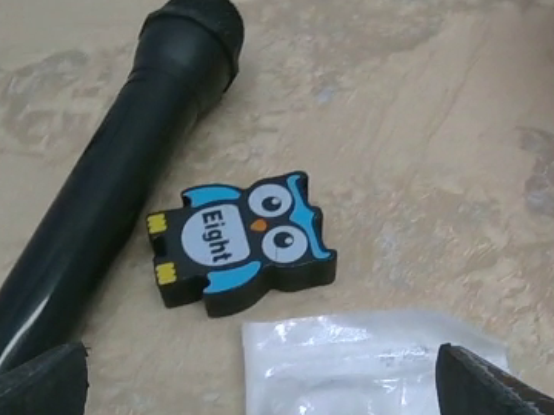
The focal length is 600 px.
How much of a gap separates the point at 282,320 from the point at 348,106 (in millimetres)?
127

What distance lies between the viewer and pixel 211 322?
0.23m

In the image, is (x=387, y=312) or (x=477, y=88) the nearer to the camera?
(x=387, y=312)

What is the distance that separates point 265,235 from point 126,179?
0.199 ft

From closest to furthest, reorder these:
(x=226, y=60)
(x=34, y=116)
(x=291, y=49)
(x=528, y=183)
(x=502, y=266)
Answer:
1. (x=502, y=266)
2. (x=528, y=183)
3. (x=226, y=60)
4. (x=34, y=116)
5. (x=291, y=49)

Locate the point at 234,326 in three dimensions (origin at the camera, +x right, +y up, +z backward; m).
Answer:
(-0.016, -0.046, -0.228)

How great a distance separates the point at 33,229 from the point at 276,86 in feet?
0.46

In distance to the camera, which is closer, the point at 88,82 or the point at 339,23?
the point at 88,82

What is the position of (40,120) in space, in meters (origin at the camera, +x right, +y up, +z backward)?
(-0.119, 0.043, -0.310)

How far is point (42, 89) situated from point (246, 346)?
193 millimetres

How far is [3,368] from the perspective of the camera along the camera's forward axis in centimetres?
19.5

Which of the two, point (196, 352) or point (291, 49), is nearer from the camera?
point (196, 352)

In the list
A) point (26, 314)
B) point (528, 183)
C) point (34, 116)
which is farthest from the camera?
point (34, 116)

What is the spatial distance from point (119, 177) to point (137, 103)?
37 millimetres

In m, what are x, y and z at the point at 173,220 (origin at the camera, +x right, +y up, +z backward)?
(-0.041, -0.006, -0.241)

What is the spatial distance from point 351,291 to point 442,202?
0.06m

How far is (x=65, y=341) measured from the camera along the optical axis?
0.699 ft

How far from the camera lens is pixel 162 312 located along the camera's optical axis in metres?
0.23

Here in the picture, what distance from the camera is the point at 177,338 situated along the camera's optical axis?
22.6 cm

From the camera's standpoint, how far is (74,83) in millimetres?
328

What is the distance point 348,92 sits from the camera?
31.3 cm

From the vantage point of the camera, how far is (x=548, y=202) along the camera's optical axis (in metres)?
0.26

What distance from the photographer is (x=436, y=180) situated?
27.3cm
